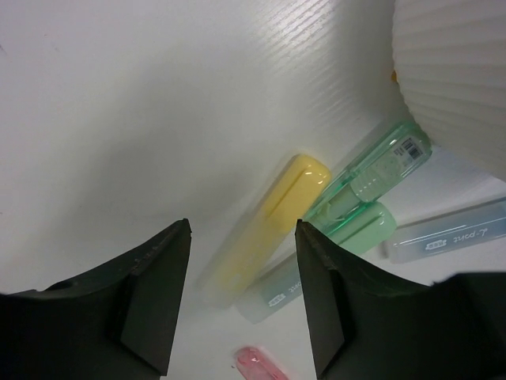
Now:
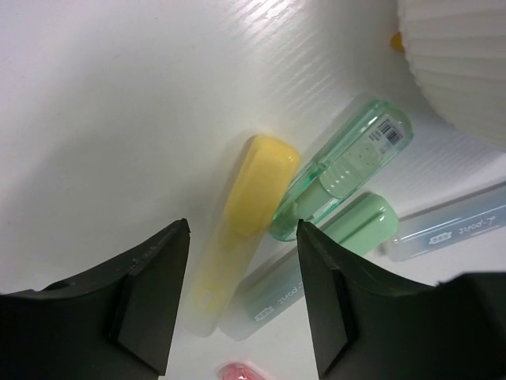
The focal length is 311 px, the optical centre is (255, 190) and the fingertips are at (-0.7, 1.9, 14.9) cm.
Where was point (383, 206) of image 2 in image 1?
[382, 211]
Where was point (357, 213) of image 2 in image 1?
[360, 216]
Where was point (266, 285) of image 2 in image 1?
[280, 275]
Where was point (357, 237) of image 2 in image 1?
[356, 237]
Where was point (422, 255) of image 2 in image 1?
[419, 259]
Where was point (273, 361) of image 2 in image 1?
[284, 348]
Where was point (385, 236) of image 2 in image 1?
[382, 238]
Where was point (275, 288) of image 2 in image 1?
[286, 278]
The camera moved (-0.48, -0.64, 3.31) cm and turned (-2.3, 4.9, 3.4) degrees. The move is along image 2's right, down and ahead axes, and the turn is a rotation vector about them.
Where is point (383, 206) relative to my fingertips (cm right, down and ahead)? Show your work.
Same point in image 1: (382, 211)
Lens distortion: small
With the camera's turn undone = (382, 211) rotated by (2.3, -4.9, -3.4) degrees = (352, 191)
Disparity in x = 352 - 383 = -31 px
Pixels from centre = 352 - 255 = 97 px
Depth = (focal length × move right - pixels from centre × move ahead) / disparity = (311 × (-0.48) - 97 × 3.31) / (-31) = (-149.28 - 321.07) / (-31) = -470.35 / (-31) = 15.2 cm
Right of the camera = (x - centre x) × depth / focal length = (383 - 255) × 15.2 / 311 = 6.3 cm
Down from the camera = (y - centre y) × depth / focal length = (206 - 190) × 15.2 / 311 = 0.8 cm
Offset = (right, down, depth) - fingertips = (6.3, 0.8, 15.2) - (-0.7, 1.9, 14.9) = (7.0, -1.1, 0.3) cm
Between the fingers? no
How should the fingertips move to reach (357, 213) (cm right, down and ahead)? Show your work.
Same point in image 1: (360, 216)
Lens distortion: small
With the camera's turn undone = (360, 216) rotated by (2.3, -4.9, -3.4) degrees = (332, 198)
Disparity in x = 332 - 357 = -25 px
Pixels from centre = 332 - 255 = 77 px
Depth = (focal length × move right - pixels from centre × move ahead) / disparity = (311 × (-0.48) - 77 × 3.31) / (-25) = (-149.28 - 254.87) / (-25) = -404.15 / (-25) = 16.2 cm
Right of the camera = (x - centre x) × depth / focal length = (357 - 255) × 16.2 / 311 = 5.3 cm
Down from the camera = (y - centre y) × depth / focal length = (213 - 190) × 16.2 / 311 = 1.2 cm
Offset = (right, down, depth) - fingertips = (5.3, 1.2, 16.2) - (-0.7, 1.9, 14.9) = (6.0, -0.7, 1.3) cm
Between the fingers? no
